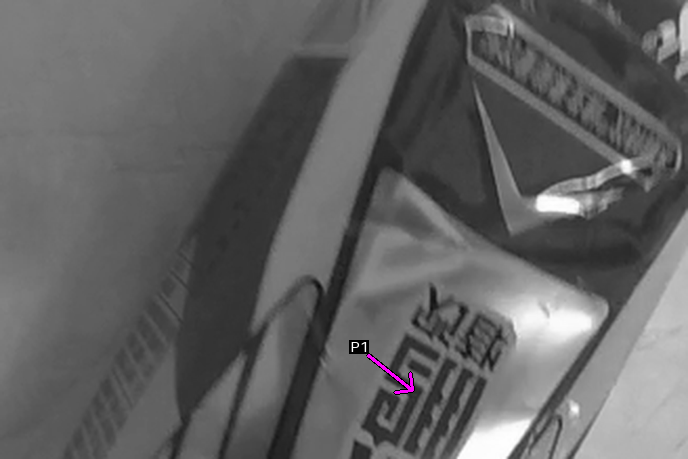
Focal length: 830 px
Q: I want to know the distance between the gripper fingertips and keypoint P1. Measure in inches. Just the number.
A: 0.7
